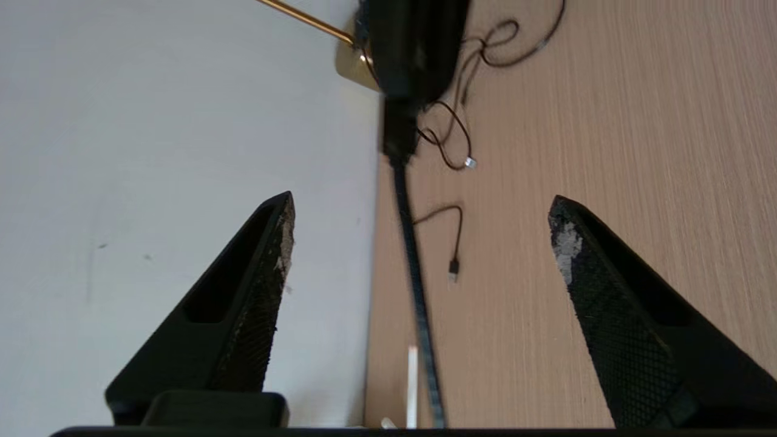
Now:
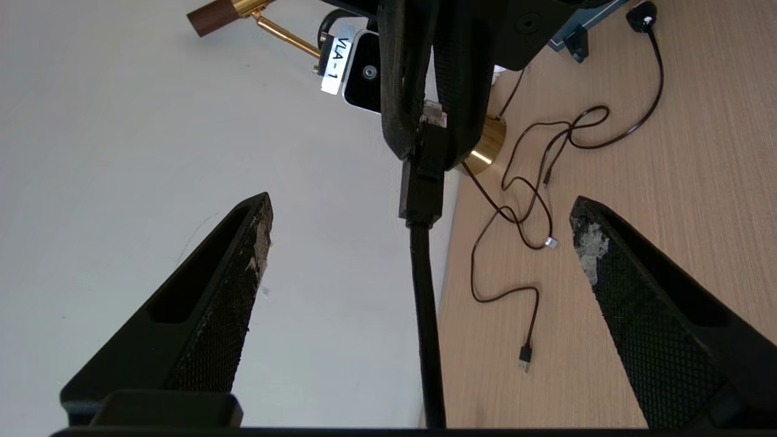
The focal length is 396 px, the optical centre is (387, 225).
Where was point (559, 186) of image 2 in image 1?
[475, 107]
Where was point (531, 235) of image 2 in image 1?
[452, 155]
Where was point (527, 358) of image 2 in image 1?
[455, 270]
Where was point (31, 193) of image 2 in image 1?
out of view
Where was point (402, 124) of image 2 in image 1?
moved
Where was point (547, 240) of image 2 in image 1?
[467, 160]
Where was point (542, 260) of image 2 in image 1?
[463, 180]
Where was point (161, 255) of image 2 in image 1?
[71, 224]
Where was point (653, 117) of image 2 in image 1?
[557, 34]
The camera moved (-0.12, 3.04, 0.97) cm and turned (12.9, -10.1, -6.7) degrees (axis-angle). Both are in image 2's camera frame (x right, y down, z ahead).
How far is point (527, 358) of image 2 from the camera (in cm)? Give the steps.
Same point in image 1: (455, 270)
Lens distortion: small
Without the rotation = (455, 270) rotated by (-12.9, 10.1, 6.7) degrees = (524, 382)
Disparity in y = 382 - 358 = 24 px
Pixels from centre = 382 - 225 = 157 px
Depth = (focal length * move down - pixels from centre * move ahead) / disparity = (396 * 3.04 - 157 * 0.97) / 24 = (1203.84 - 152.29) / 24 = 1051.55 / 24 = 43.8 cm
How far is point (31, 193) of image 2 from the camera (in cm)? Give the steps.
Same point in image 1: out of view, so can't triangulate
Depth ~ 44.6 cm
